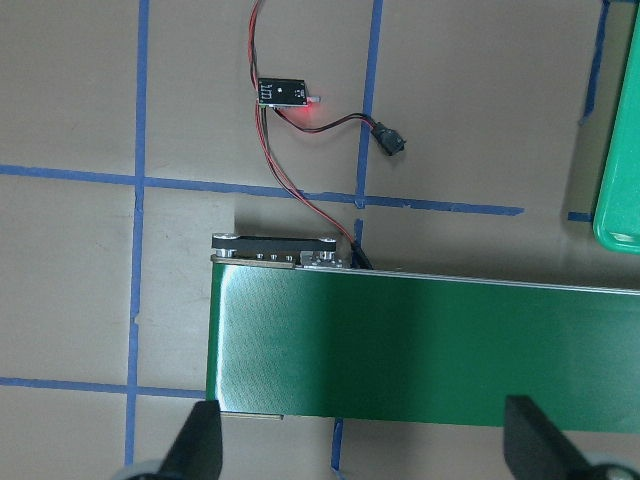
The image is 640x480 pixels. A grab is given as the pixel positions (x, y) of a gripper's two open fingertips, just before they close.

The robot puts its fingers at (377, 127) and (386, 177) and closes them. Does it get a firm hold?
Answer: No

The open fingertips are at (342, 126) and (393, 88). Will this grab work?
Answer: No

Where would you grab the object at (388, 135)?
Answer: [[370, 148], [399, 122]]

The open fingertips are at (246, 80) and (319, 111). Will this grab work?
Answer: Yes

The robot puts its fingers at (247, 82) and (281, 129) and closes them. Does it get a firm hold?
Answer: No

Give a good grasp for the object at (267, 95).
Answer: [[284, 70], [285, 119]]

